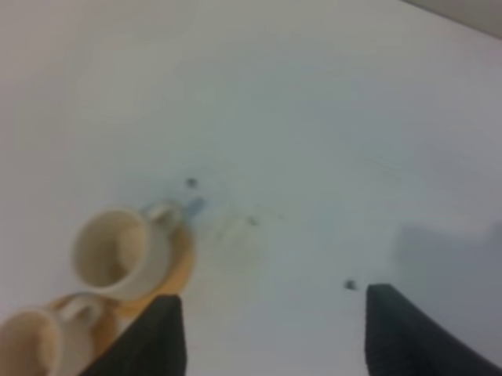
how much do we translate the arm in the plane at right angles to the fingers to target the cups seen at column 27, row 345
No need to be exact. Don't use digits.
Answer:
left: five inches, down: five inches
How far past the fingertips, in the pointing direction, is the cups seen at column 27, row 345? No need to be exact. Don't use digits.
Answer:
five inches
